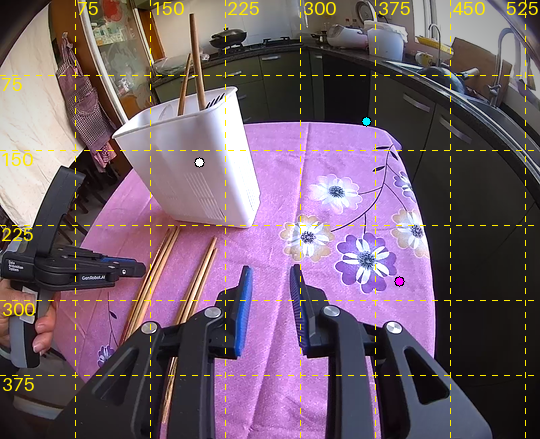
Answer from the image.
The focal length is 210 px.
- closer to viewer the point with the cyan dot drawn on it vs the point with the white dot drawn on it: the point with the white dot drawn on it
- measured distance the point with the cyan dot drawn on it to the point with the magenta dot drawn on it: 963 millimeters
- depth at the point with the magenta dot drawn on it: 185 millimeters
